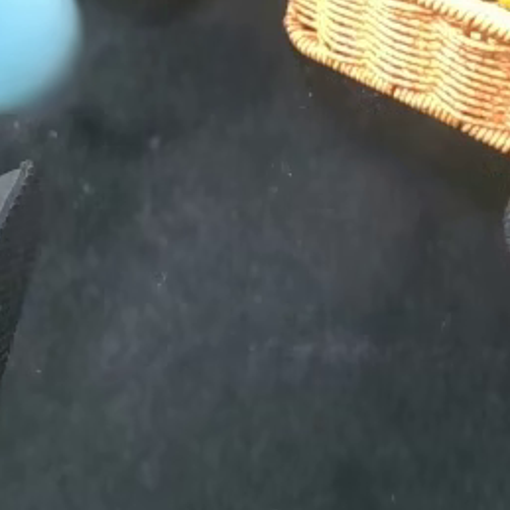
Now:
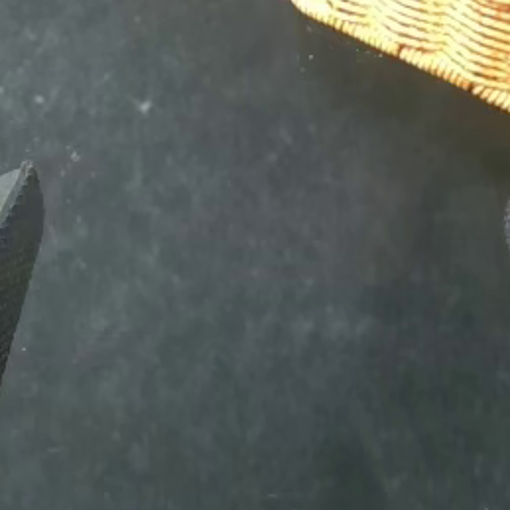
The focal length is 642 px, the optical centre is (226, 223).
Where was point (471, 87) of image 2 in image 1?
[460, 125]
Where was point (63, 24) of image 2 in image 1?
[76, 63]
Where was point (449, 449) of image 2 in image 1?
[442, 466]
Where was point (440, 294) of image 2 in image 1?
[432, 319]
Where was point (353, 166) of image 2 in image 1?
[350, 198]
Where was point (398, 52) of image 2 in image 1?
[392, 91]
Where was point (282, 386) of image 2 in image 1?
[284, 407]
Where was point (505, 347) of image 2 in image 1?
[493, 369]
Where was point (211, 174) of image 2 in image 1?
[217, 205]
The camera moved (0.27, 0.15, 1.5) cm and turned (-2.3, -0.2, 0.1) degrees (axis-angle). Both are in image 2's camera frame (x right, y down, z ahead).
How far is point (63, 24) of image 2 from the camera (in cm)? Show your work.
Match in image 1: (76, 63)
Lens distortion: small
Without the rotation = (76, 63) rotated by (2.3, 0.2, -0.1) degrees = (76, 36)
Parallax in x = 76 - 63 = 13 px
Pixels from centre = 76 - 226 = -150 px
Depth = (focal length * move right - pixels from centre * move ahead) / parallax = (642 * 0.27 - (-150) * 1.5) / 13 = (173.34 - (-225)) / 13 = 398.34 / 13 = 30.6 cm
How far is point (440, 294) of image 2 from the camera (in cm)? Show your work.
Match in image 1: (432, 319)
Lens distortion: small
Without the rotation = (432, 319) rotated by (2.3, 0.2, -0.1) degrees = (434, 293)
Parallax in x = 434 - 440 = -6 px, too small to triangulate
Depth ~ 21.9 cm
